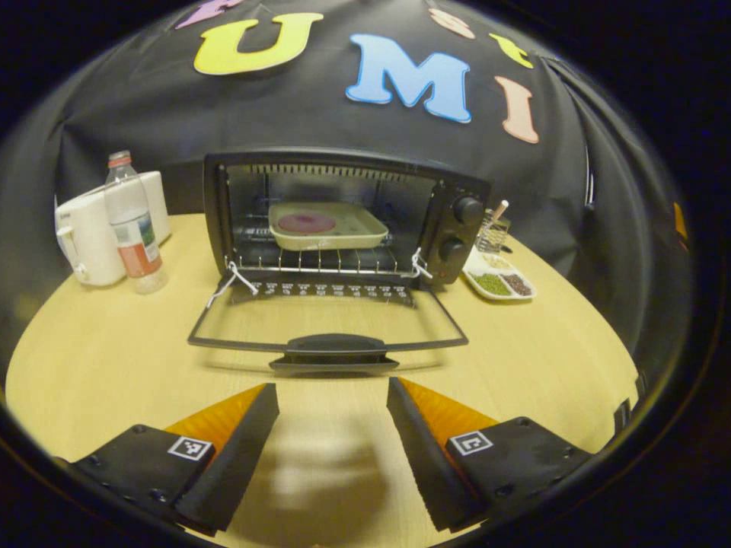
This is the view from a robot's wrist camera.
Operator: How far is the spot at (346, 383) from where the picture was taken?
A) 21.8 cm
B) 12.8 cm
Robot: A
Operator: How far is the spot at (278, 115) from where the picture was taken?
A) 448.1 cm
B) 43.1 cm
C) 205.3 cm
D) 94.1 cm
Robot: B
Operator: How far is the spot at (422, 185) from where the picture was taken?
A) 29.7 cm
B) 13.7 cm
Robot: A
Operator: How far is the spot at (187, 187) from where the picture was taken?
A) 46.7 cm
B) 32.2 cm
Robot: A
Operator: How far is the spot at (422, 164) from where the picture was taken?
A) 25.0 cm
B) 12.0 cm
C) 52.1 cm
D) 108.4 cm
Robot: A
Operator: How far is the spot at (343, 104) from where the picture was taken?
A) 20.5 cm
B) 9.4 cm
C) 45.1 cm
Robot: C
